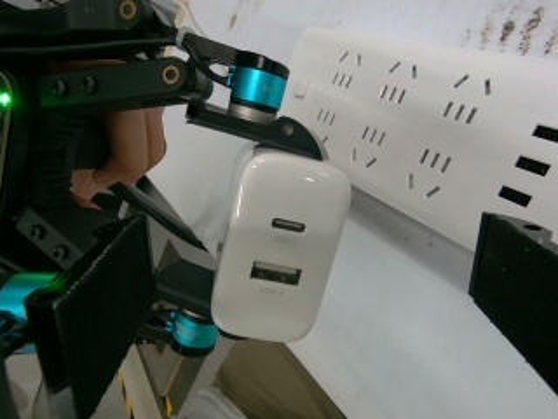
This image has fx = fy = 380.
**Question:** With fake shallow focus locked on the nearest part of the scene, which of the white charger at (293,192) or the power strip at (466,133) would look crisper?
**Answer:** The white charger.

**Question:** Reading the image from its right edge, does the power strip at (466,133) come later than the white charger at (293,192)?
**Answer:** No.

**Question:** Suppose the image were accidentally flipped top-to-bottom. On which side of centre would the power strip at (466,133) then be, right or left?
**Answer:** Right.

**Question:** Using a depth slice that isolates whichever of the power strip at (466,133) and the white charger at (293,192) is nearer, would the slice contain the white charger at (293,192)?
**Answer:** Yes.

